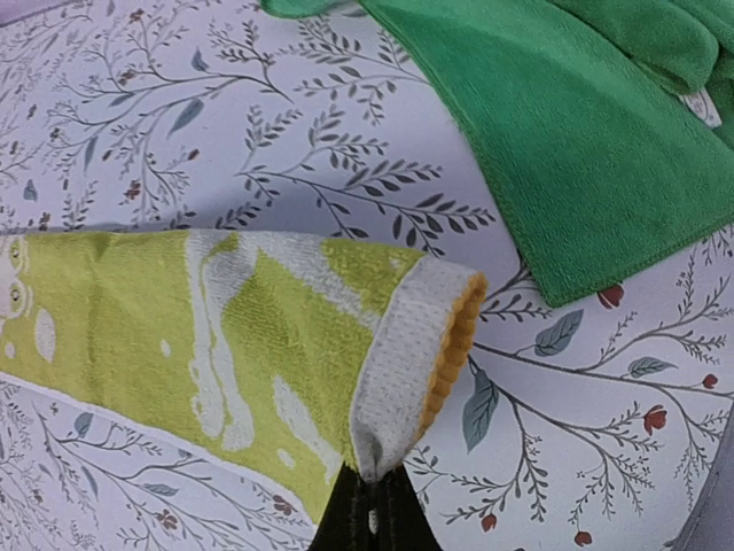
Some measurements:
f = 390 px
Query: Give me the depth of the surface at (586,147).
Result: ~0.17 metres
Query: How far apart are the surface at (444,249) and the surface at (240,91) in real space, point to point?
Result: ~0.16 metres
Query: Distance of the surface at (444,249) from the lens?
Result: ~0.19 metres
Query: Give me the depth of the surface at (106,520).
Result: ~0.20 metres
Query: What distance separates the surface at (586,147) from the surface at (106,520)?
Result: ~0.39 metres
